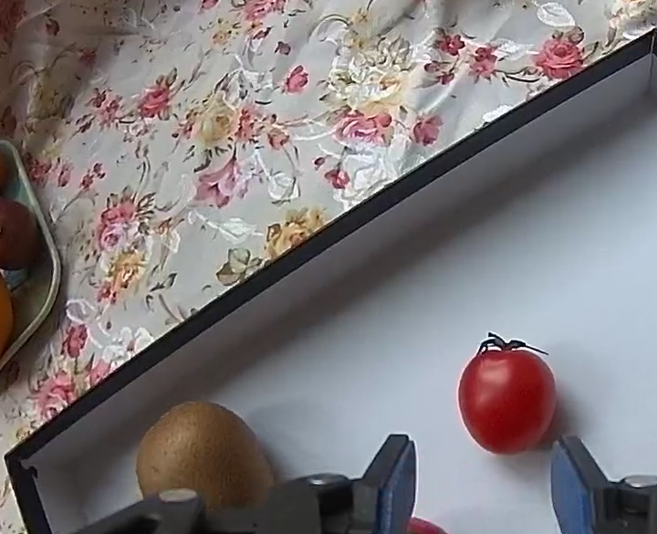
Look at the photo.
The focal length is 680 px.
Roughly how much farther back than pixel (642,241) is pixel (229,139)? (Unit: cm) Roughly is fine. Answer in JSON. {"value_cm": 9}
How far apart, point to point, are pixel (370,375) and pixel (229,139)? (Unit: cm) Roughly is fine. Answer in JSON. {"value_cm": 15}
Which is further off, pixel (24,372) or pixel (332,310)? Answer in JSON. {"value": "pixel (24,372)"}
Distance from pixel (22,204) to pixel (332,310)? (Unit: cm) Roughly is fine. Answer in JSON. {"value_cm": 19}
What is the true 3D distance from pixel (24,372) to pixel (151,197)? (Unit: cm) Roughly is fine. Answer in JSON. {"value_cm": 12}
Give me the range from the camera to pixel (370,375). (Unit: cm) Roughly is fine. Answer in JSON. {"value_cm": 26}
